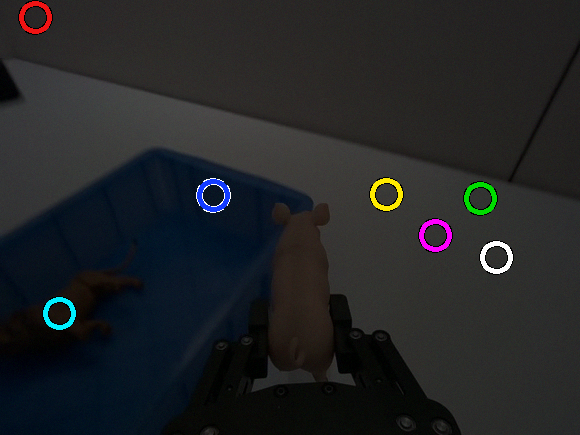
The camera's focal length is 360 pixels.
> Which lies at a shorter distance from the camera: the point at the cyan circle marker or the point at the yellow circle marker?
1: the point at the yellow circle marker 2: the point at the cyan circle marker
2
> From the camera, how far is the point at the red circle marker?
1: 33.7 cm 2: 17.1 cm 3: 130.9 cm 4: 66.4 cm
4
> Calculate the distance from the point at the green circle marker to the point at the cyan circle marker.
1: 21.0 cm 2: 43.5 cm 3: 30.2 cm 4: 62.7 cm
2
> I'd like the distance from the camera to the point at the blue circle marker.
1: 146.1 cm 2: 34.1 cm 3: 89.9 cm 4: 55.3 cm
2
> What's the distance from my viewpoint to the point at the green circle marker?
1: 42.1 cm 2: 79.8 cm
1
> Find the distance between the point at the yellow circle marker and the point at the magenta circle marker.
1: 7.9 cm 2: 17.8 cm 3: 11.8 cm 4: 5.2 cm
1
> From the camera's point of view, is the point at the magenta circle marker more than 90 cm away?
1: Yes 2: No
2
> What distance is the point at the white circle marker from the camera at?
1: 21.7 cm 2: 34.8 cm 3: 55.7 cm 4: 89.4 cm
2
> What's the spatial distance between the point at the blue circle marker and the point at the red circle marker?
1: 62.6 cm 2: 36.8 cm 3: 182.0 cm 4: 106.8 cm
1
